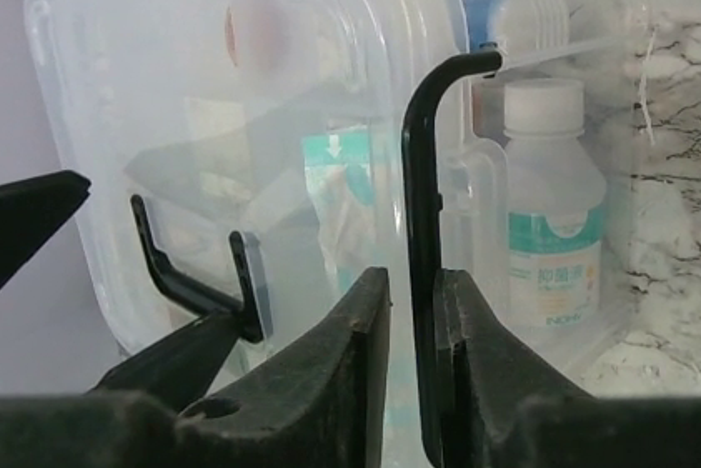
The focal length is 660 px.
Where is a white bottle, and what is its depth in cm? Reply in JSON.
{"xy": [555, 215], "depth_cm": 23.4}
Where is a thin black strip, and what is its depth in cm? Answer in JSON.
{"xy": [420, 215], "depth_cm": 14.5}
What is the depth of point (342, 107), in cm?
15.7
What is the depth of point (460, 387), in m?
0.082
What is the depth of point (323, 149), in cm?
17.2
